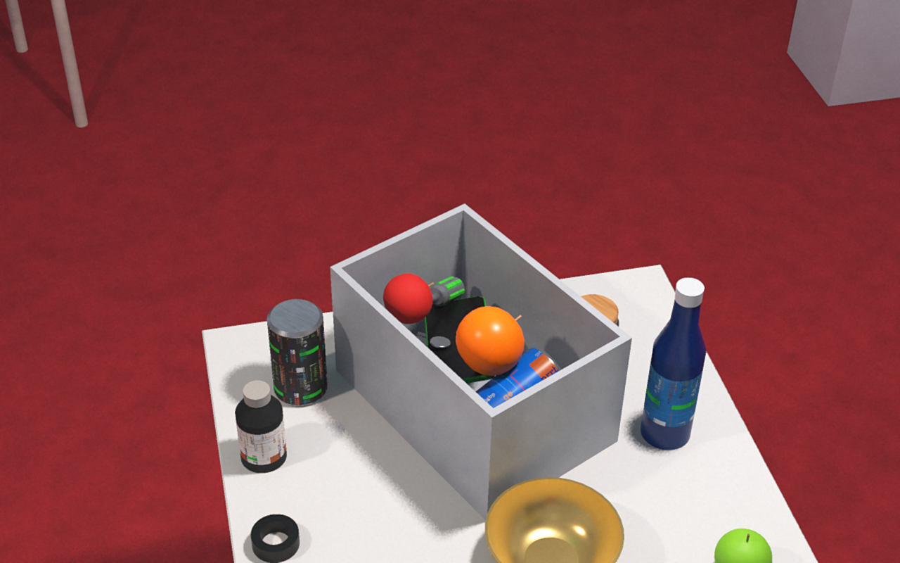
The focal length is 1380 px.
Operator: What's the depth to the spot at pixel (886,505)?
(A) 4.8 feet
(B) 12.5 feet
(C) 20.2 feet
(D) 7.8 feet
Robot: D
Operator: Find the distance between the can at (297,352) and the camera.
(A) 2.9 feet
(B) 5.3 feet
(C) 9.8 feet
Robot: B
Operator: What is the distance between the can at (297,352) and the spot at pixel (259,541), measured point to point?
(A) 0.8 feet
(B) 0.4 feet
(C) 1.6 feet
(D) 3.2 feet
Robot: A
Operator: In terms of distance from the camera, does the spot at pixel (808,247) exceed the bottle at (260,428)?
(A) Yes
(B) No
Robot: A
